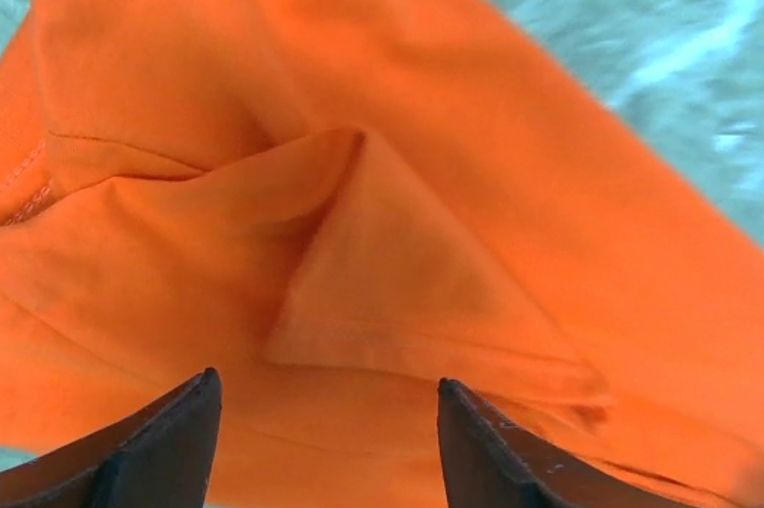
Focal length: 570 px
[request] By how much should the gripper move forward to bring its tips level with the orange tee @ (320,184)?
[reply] About 0.058 m along the axis.
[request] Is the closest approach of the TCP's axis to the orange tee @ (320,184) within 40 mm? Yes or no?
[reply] yes
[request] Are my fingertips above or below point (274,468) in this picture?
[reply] The fingertips appear above point (274,468) in the picture.
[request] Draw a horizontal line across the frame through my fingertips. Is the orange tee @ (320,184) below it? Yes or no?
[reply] No.
